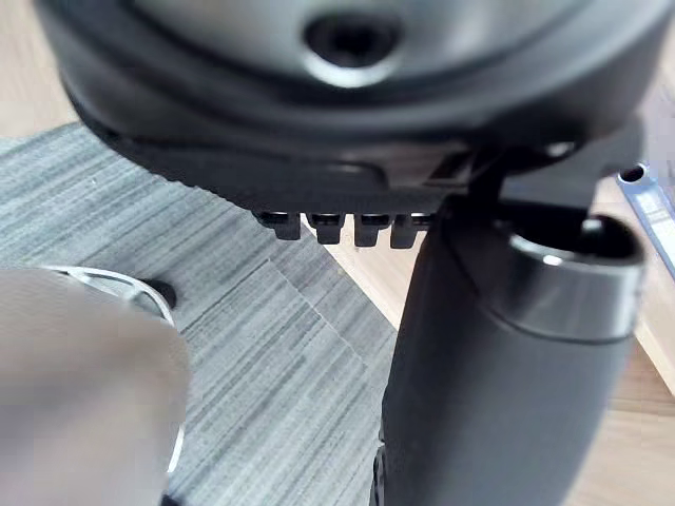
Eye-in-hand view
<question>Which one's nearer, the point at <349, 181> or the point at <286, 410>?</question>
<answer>The point at <349, 181></answer>
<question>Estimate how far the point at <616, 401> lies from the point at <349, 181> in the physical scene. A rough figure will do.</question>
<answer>64cm</answer>
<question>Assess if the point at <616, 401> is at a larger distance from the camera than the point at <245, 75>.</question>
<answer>Yes</answer>
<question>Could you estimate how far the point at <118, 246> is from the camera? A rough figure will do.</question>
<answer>53cm</answer>
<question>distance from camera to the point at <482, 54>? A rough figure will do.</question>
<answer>4cm</answer>
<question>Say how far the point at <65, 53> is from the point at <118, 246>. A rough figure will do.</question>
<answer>61cm</answer>
